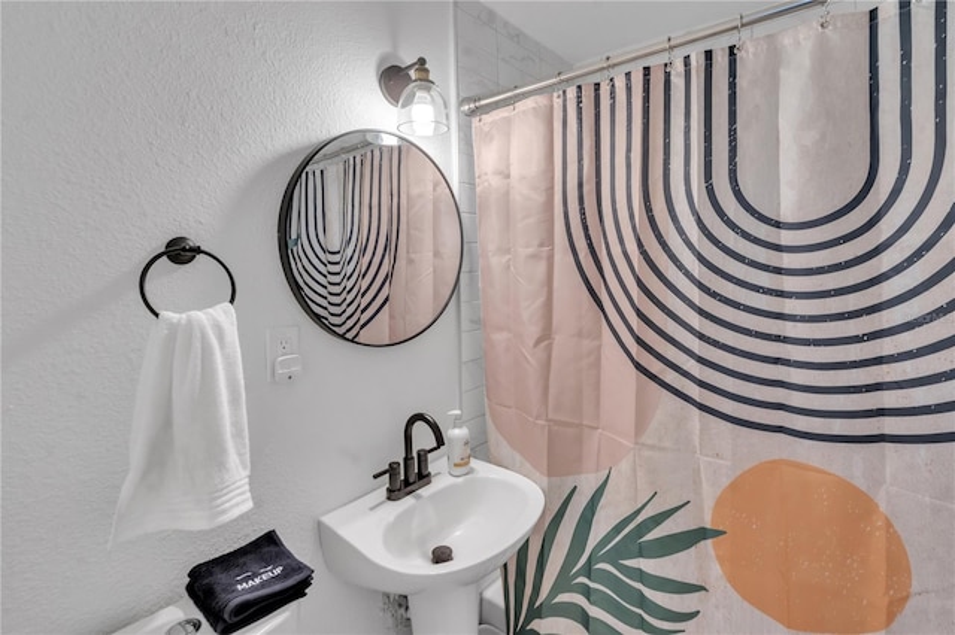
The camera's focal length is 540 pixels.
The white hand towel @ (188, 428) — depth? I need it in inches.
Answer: I'd say 33.5 inches.
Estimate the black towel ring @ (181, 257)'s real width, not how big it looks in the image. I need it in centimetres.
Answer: 14.0 centimetres wide.
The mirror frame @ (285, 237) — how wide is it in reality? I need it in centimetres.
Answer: My estimate is 43.4 centimetres.
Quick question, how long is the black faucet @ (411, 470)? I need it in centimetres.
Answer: 21.9 centimetres end to end.
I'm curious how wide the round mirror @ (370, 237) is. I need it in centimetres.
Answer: Roughly 49.7 centimetres.
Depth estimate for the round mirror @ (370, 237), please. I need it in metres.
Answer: Around 1.245 metres.
